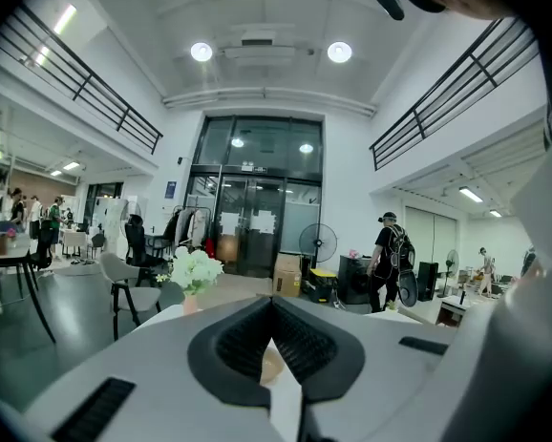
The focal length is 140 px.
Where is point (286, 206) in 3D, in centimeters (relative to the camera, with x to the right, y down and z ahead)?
(29.3, -38.5, 386.0)

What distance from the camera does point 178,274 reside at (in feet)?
1.170

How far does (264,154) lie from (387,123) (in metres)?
3.579

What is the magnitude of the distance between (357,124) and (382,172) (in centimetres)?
197.7

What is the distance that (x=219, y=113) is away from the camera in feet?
13.024

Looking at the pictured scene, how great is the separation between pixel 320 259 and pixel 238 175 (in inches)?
122.61

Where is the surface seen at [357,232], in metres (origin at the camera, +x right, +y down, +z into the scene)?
(2.142, 0.289, 3.536)

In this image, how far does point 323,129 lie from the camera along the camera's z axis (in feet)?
13.101

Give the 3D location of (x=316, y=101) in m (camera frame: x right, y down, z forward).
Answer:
(1.249, -3.632, 3.655)

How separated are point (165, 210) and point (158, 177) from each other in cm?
114.0

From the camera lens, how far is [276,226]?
3.765m

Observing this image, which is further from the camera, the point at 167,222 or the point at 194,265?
the point at 167,222

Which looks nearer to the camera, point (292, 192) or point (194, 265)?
point (194, 265)

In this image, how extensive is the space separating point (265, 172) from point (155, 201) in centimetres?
331.9

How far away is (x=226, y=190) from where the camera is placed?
384.5cm

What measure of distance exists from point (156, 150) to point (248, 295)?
5125mm

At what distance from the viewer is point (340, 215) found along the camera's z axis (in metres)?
3.569

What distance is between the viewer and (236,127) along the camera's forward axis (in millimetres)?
4162

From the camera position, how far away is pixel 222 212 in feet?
12.436

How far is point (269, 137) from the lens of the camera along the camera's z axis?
413.1 cm
